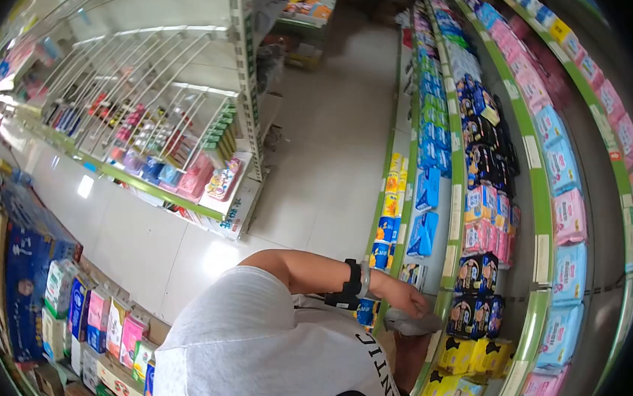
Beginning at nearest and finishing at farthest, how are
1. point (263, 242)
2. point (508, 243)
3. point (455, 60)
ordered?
point (508, 243), point (455, 60), point (263, 242)

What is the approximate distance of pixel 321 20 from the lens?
4.469 ft

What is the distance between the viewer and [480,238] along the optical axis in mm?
543

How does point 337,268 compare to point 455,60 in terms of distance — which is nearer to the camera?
point 337,268

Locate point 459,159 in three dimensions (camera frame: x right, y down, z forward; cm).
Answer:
(54.7, -14.5, 73.8)

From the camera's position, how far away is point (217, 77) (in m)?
0.60

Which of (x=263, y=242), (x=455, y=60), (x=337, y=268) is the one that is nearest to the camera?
(x=337, y=268)

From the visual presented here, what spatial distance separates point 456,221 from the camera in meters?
0.66

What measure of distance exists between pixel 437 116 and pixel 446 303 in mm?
1029

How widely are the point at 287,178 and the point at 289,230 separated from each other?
1.140ft

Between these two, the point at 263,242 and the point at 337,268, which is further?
the point at 263,242

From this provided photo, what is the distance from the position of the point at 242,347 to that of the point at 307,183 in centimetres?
141.2

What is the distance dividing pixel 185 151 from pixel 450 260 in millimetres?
1007

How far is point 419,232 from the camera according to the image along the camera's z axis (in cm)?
94.7

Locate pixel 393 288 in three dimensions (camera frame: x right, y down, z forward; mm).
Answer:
(153, 175, 405)

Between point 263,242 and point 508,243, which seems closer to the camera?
point 508,243

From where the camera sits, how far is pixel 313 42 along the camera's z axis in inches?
65.37

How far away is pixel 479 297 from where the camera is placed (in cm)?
46.6

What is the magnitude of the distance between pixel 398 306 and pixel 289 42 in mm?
1946

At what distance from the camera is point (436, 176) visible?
40.08 inches

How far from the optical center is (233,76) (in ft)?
1.94

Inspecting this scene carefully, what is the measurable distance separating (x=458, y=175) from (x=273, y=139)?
1.08 metres

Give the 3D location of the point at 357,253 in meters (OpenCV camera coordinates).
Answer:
(0.260, 0.348, 1.393)
